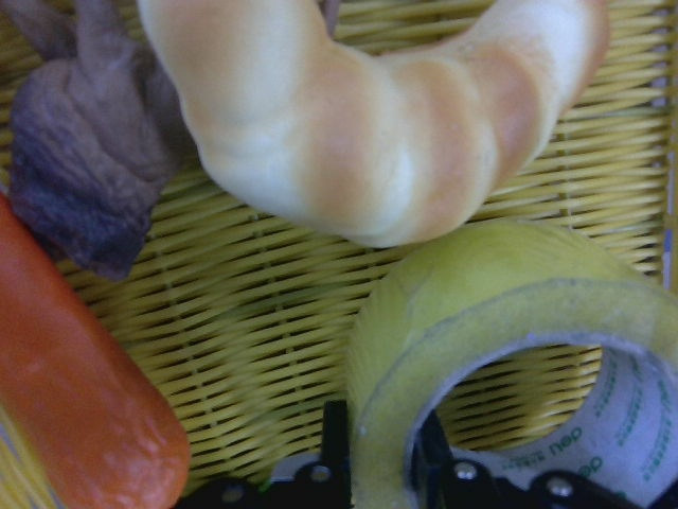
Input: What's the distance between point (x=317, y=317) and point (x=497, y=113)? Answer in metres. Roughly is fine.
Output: 0.09 m.
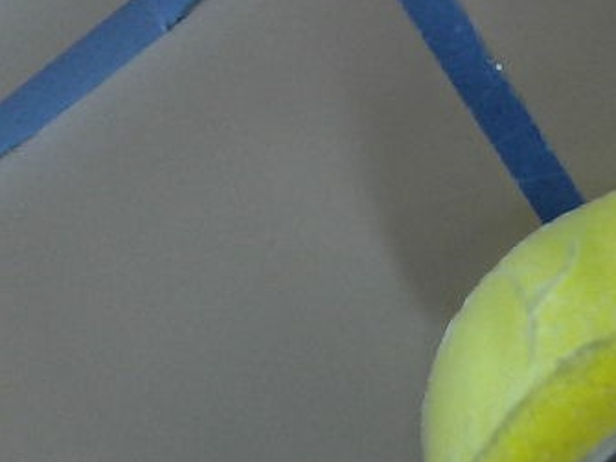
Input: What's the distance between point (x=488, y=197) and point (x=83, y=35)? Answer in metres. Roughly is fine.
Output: 0.09 m.
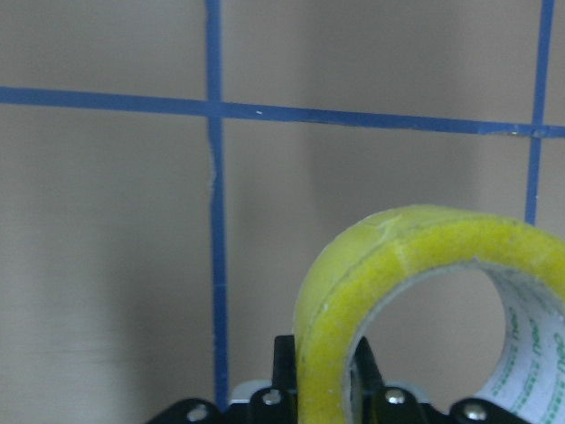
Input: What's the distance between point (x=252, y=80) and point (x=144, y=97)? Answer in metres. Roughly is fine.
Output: 0.07 m.
